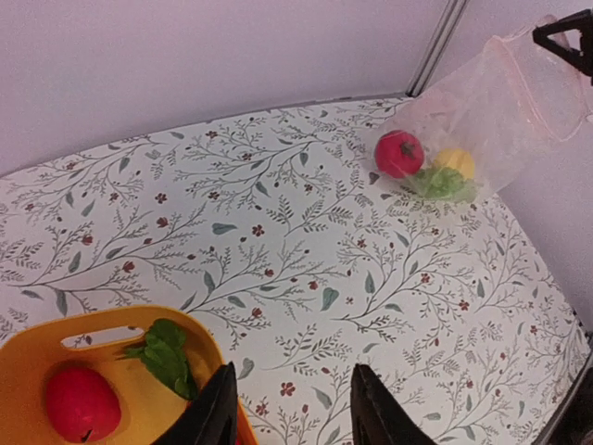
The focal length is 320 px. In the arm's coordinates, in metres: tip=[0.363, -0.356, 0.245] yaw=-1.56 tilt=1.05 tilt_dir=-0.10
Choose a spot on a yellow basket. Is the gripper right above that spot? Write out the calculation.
Yellow basket: pixel (33, 354)
Spot straight below the gripper: (250, 396)
Gap right in the image ≈ -0.199 m
Gap up in the image ≈ -0.001 m
Image right, in the arm's axes = (cos(yaw), sin(yaw)) = (cos(-1.56), sin(-1.56)) = (0.011, -1.000)
Image up, in the arm's axes = (-sin(yaw), cos(yaw)) = (1.000, 0.011)
Move = gap right × image right + gap up × image up = -0.199 × (0.011, -1.000) + (-0.001) × (1.000, 0.011) = (-0.003, 0.199) m
Target = tip + move = (0.363, -0.356) + (-0.003, 0.199) = (0.360, -0.157) m
Length of the move = √((-0.003)² + 0.199²) = 0.199 m
Lined up (within 0.02 m)? 0.199 ≥ 0.02, so no
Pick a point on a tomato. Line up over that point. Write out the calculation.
Tomato: pixel (398, 152)
Spot straight below the gripper: (250, 396)
Gap right in the image ≈ 0.199 m
Gap up in the image ≈ 0.330 m
Image right, in the arm's axes = (cos(yaw), sin(yaw)) = (cos(-1.56), sin(-1.56)) = (0.011, -1.000)
Image up, in the arm's axes = (-sin(yaw), cos(yaw)) = (1.000, 0.011)
Move = gap right × image right + gap up × image up = 0.199 × (0.011, -1.000) + 0.330 × (1.000, 0.011) = (0.332, -0.195) m
Target = tip + move = (0.363, -0.356) + (0.332, -0.195) = (0.695, -0.551) m
Length of the move = √(0.332² + (-0.195)²) = 0.385 m
Lined up before the move (within 0.02 m)? 0.385 ≥ 0.02, so no
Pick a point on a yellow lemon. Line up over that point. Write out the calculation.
Yellow lemon: pixel (458, 159)
Spot straight below the gripper: (250, 396)
Gap right in the image ≈ 0.287 m
Gap up in the image ≈ 0.309 m
Image right, in the arm's axes = (cos(yaw), sin(yaw)) = (cos(-1.56), sin(-1.56)) = (0.011, -1.000)
Image up, in the arm's axes = (-sin(yaw), cos(yaw)) = (1.000, 0.011)
Move = gap right × image right + gap up × image up = 0.287 × (0.011, -1.000) + 0.309 × (1.000, 0.011) = (0.312, -0.284) m
Target = tip + move = (0.363, -0.356) + (0.312, -0.284) = (0.675, -0.640) m
Length of the move = √(0.312² + (-0.284)²) = 0.422 m
Lined up before the move (within 0.02 m)? 0.422 ≥ 0.02, so no
